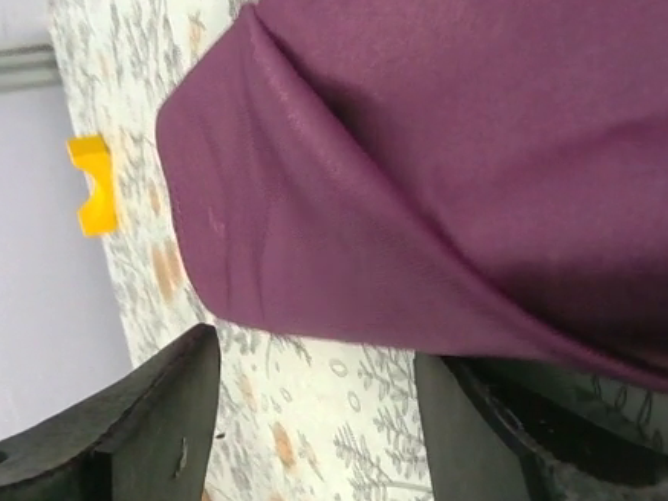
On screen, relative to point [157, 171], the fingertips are lower.
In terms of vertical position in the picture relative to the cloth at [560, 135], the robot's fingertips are further down.
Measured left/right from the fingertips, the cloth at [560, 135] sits 3.2 centimeters to the right.
